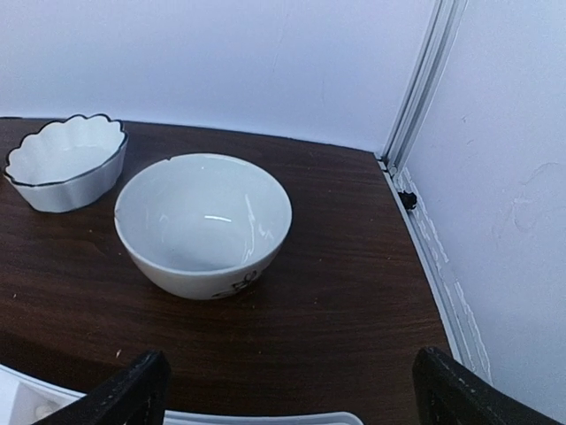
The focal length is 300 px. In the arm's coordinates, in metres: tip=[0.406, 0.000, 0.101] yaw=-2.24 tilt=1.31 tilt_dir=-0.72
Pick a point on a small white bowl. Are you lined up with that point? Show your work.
Small white bowl: at (203, 219)
Where the gripper would land if it went straight down: (267, 420)
Error right in the picture ≈ -0.059 m
Error up in the picture ≈ 0.139 m
Picture right, in the arm's axes = (cos(yaw), sin(yaw)) = (cos(-2.24), sin(-2.24)) = (-0.620, -0.784)
Picture up, in the arm's axes = (-sin(yaw), cos(yaw)) = (0.784, -0.620)
Move = error right * picture right + error up * picture up = -0.059 * (-0.620, -0.784) + 0.139 * (0.784, -0.620) = (0.146, -0.040) m
Target = tip + move = (0.406, 0.000) + (0.146, -0.040) = (0.552, -0.040) m
Length of the move = sqrt(0.146^2 + (-0.040)^2) = 0.151 m
Lined up (within 0.02 m)? 0.151 >= 0.02, so no
